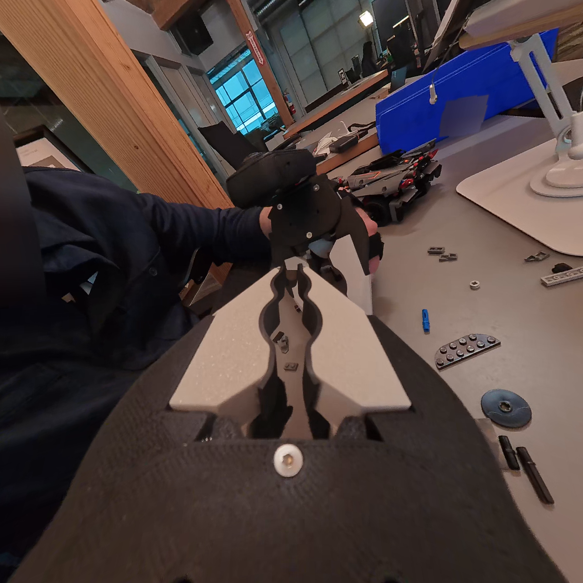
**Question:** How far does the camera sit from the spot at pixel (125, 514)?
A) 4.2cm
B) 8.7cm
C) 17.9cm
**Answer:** A

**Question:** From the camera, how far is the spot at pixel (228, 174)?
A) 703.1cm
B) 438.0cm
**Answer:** B

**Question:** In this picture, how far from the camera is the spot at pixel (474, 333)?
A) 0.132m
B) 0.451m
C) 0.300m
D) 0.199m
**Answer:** D

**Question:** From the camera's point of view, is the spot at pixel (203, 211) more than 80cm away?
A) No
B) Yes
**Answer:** A

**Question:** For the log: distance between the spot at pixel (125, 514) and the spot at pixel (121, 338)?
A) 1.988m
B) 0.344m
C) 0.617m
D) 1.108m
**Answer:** B

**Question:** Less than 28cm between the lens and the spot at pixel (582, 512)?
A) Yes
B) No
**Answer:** A

